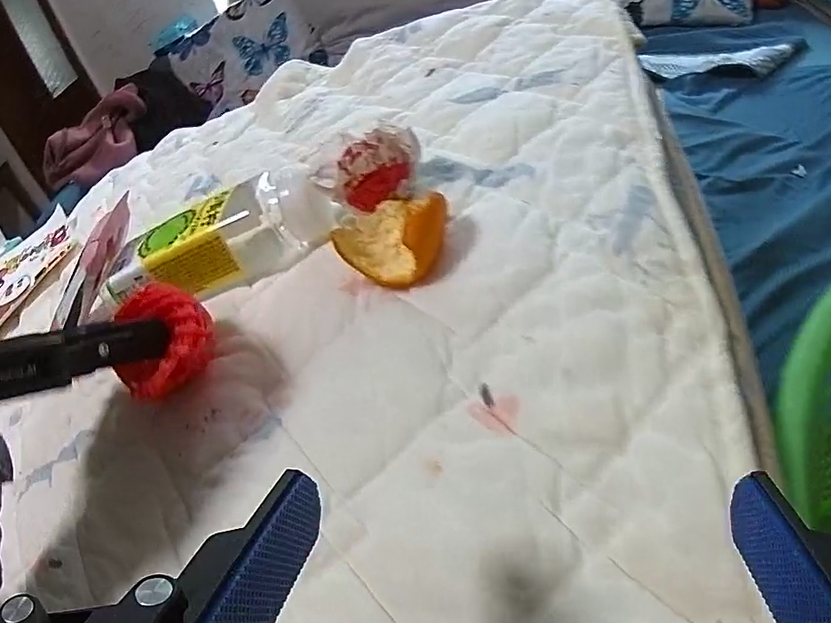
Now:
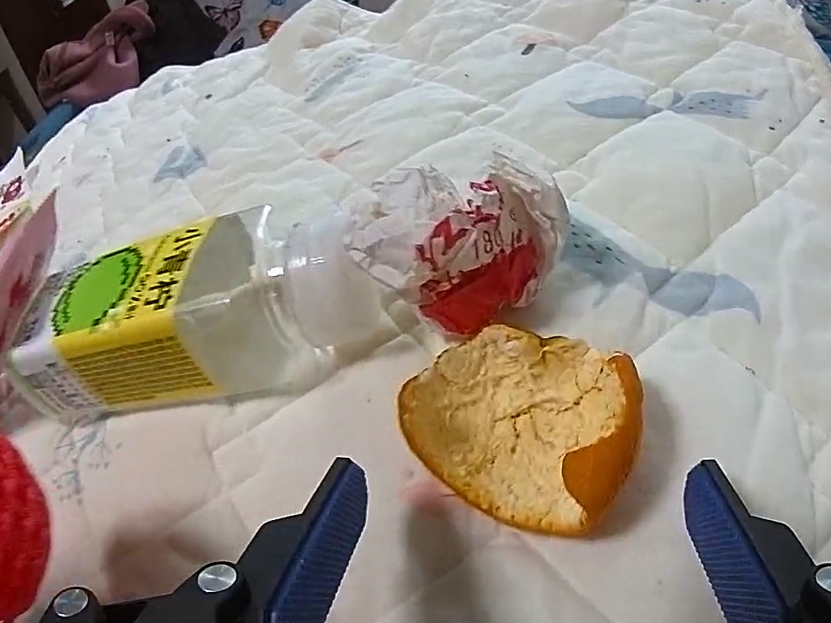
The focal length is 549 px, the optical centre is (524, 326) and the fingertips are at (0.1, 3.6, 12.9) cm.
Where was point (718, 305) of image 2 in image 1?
[513, 178]
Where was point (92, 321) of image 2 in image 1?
[168, 243]
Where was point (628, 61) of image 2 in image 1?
[494, 66]
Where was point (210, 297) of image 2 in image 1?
[239, 214]
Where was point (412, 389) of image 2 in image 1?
[340, 234]
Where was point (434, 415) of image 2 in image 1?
[354, 245]
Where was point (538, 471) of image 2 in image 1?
[397, 252]
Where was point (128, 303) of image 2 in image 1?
[190, 229]
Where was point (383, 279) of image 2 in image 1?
[325, 186]
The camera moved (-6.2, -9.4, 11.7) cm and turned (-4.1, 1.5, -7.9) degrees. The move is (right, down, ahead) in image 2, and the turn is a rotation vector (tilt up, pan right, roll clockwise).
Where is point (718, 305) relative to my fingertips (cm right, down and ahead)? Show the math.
Match in image 1: (513, 178)
Lens distortion: small
Without the rotation = (513, 178) rotated by (4.1, -1.5, 7.9) degrees = (522, 134)
Parallax in x = 522 - 718 = -196 px
Pixels from centre = 522 - 524 = -2 px
Depth = (focal length · move right - pixels from centre · move ahead) / parallax = (549 · (-6.2) - (-2) · 11.7) / (-196) = (-3403.8 - (-23.4)) / (-196) = -3380.4 / (-196) = 17.2 cm
Right of the camera ≈ 6.4 cm
Down from the camera ≈ -0.7 cm
Offset = (right, down, depth) - fingertips = (6.4, -0.7, 17.2) - (0.1, 3.6, 12.9) = (6.3, -4.3, 4.3) cm
Between the fingers? no
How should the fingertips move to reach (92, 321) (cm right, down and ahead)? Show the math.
Match in image 1: (168, 243)
Lens distortion: too large to triangulate
Depth ≈ 14.0 cm
Right of the camera ≈ -14.3 cm
Down from the camera ≈ -0.1 cm
Offset = (right, down, depth) - fingertips = (-14.3, -0.1, 14.0) - (0.1, 3.6, 12.9) = (-14.4, -3.7, 1.1) cm
Between the fingers? no
